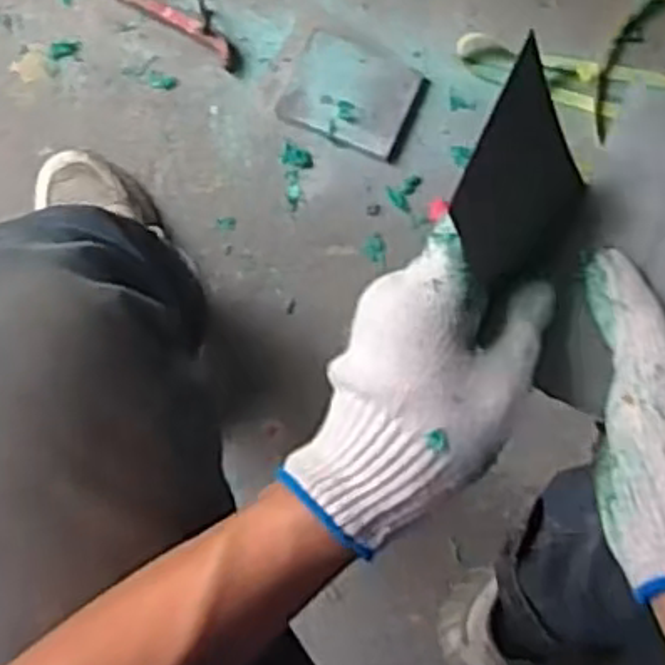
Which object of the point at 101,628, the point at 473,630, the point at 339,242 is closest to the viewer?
the point at 101,628

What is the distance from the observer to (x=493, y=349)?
383 mm

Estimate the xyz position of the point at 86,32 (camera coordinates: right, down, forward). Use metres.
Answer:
(-0.239, -0.290, 0.903)

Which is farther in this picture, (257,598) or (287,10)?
(287,10)

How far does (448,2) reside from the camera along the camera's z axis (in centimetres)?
90.3

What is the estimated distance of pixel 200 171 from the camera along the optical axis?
0.896 meters

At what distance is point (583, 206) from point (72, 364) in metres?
0.228

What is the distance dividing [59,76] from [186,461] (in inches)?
22.88

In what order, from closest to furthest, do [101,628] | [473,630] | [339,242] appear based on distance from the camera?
[101,628] → [473,630] → [339,242]

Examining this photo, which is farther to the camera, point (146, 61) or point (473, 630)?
point (146, 61)

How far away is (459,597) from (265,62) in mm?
510

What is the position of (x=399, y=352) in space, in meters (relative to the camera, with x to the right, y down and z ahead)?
(0.026, 0.007, 0.373)

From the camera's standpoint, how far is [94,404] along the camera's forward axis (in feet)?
1.320

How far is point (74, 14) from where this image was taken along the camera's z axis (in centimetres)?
90.4

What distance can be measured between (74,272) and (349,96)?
527mm

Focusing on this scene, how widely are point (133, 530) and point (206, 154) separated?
0.536 metres

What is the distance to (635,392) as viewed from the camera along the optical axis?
14.85 inches

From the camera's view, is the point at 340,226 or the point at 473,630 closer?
the point at 473,630

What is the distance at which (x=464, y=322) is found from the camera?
37.4 cm

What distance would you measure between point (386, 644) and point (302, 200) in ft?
1.290

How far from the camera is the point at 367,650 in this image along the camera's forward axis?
85.9 centimetres

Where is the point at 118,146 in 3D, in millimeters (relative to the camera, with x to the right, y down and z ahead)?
(-203, -177, 898)

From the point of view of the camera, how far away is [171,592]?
37.7 cm
